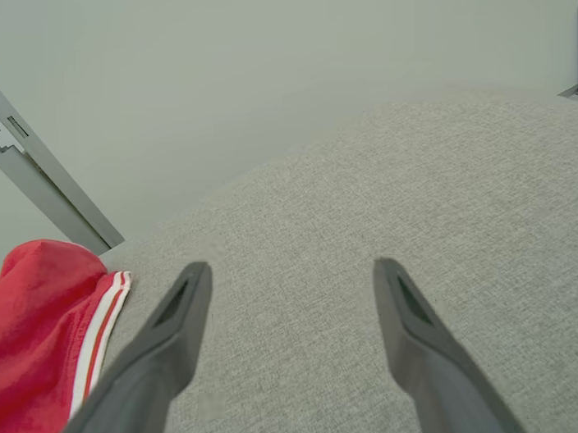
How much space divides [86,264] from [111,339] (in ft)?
0.254

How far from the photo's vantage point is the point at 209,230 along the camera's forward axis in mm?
354

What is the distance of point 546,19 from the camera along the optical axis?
2.452 ft

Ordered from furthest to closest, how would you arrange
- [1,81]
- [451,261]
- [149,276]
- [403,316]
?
[1,81]
[149,276]
[451,261]
[403,316]

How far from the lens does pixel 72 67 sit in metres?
0.585

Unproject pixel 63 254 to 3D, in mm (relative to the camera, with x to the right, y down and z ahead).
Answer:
(-175, 30, 308)

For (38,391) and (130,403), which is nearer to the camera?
(130,403)

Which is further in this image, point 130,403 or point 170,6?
point 170,6

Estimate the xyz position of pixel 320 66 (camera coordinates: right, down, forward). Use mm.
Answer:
(52, -245, 679)

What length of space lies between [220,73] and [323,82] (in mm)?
172

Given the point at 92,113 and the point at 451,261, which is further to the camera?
the point at 92,113

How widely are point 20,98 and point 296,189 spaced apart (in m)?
0.484

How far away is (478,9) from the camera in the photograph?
0.705 metres

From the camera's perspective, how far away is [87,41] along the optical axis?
575 millimetres

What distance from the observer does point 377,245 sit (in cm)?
25.5

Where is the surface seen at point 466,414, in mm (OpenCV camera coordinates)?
(31, 34, 68)

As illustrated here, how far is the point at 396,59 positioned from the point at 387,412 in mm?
657

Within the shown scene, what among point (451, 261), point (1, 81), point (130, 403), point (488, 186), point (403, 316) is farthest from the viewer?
point (1, 81)

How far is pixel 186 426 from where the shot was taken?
20.1 centimetres

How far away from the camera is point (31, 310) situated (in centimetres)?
26.4

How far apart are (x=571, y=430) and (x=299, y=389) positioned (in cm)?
11.1

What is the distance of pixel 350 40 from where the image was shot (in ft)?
2.208

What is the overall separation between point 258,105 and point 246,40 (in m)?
0.099
